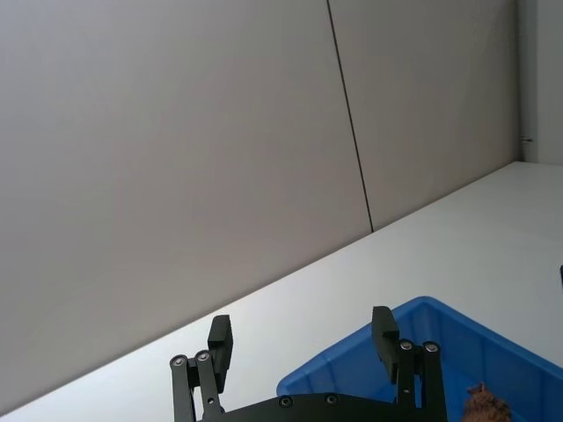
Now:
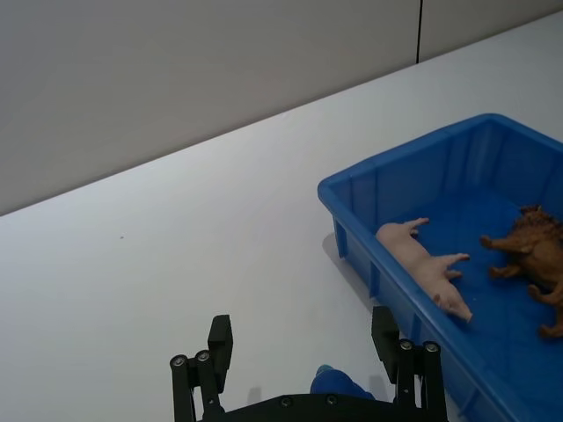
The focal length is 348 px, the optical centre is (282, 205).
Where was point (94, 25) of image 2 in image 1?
[90, 241]
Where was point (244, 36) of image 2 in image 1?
[217, 232]
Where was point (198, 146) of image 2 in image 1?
[178, 331]
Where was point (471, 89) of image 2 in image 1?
[419, 254]
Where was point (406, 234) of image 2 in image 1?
out of view
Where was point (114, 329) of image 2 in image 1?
out of view
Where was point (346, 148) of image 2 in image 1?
[313, 324]
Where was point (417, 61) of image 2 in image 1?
[373, 229]
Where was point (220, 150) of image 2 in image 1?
[198, 335]
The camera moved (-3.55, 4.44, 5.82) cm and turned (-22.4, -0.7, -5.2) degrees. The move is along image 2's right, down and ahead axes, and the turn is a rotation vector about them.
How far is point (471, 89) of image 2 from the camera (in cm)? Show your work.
In image 1: (419, 254)
Lens distortion: small
Without the rotation = (419, 254) rotated by (22.4, 0.7, 5.2) degrees = (427, 129)
Disparity in x = 427 - 471 = -44 px
Pixels from centre = 427 - 282 = 145 px
Depth = (focal length * move right - pixels from centre * move ahead) / disparity = (348 * (-3.55) - 145 * 5.82) / (-44) = (-1235.4 - 843.9) / (-44) = -2079.3 / (-44) = 47.3 cm
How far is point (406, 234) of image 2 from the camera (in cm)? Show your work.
In image 1: out of view, so can't triangulate
Depth by eye: about 26.1 cm
